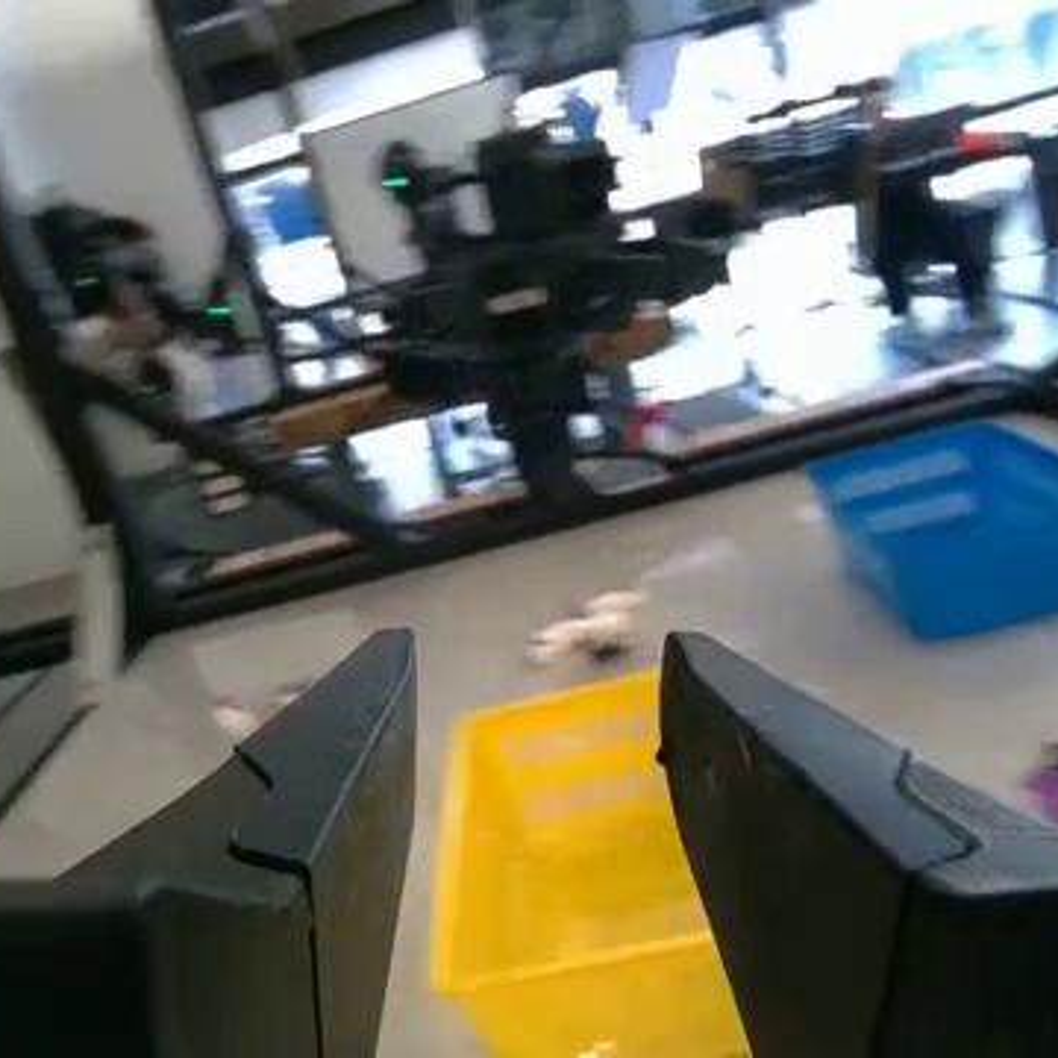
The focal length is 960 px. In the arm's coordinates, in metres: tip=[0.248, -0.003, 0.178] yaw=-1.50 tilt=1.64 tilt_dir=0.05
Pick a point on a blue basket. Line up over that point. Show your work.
Blue basket: pixel (983, 539)
Spot straight below the gripper: below the image
Error right in the image ≈ 0.191 m
Error up in the image ≈ 0.310 m
Image right, in the arm's axes = (cos(yaw), sin(yaw)) = (cos(-1.50), sin(-1.50)) = (0.071, -0.997)
Image up, in the arm's axes = (-sin(yaw), cos(yaw)) = (0.997, 0.071)
Move = error right · image right + error up · image up = 0.191 · (0.071, -0.997) + 0.310 · (0.997, 0.071) = (0.323, -0.168) m
Target = tip + move = (0.248, -0.003) + (0.323, -0.168) = (0.571, -0.171) m
Length of the move = √(0.323² + (-0.168)²) = 0.364 m
Already lined up (within 0.02 m)? 0.364 ≥ 0.02, so no
